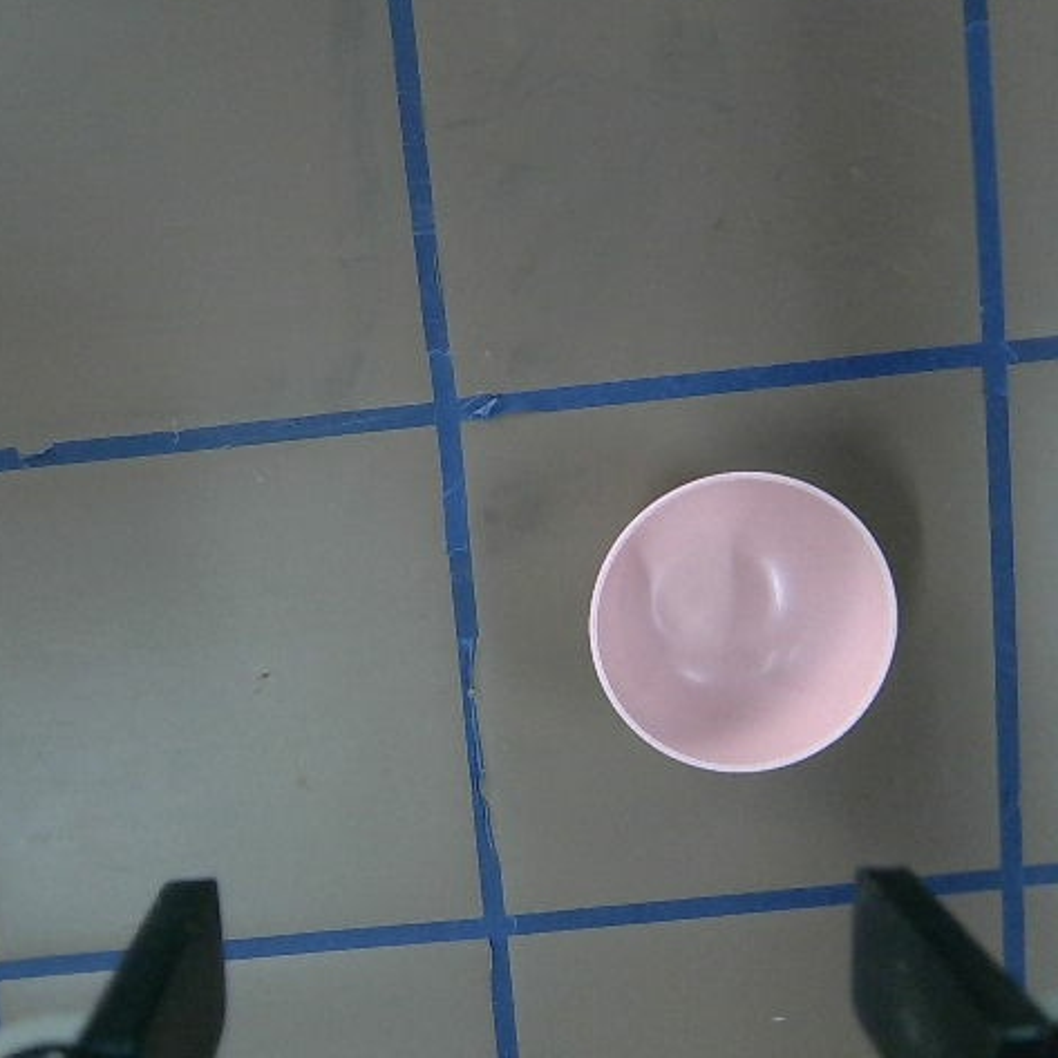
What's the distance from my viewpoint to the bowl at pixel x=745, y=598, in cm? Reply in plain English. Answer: The z-distance from the camera to the bowl at pixel x=745, y=598 is 44.8 cm.
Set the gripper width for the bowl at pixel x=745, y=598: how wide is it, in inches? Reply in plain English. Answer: A grasp on the bowl at pixel x=745, y=598 requires a jaw opening of about 4.6 in.
